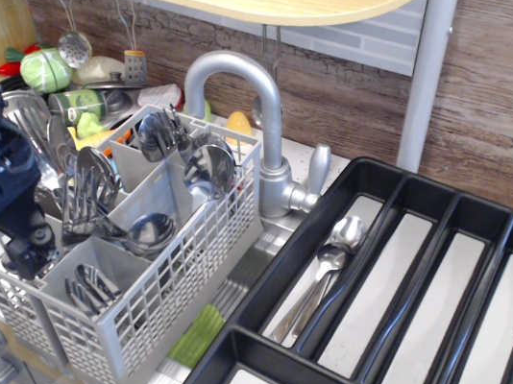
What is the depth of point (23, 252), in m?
0.374
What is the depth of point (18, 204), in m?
0.372
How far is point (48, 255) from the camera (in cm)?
37.5
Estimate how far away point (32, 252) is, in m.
0.382
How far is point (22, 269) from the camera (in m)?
0.393
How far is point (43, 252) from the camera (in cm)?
37.5
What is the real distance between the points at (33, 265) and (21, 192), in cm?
5.8
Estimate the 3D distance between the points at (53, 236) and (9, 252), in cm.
3.0
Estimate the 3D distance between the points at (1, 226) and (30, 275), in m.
0.051
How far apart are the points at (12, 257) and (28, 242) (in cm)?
2.0
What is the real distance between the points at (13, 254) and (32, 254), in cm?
1.2
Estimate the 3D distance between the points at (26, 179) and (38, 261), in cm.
6.7
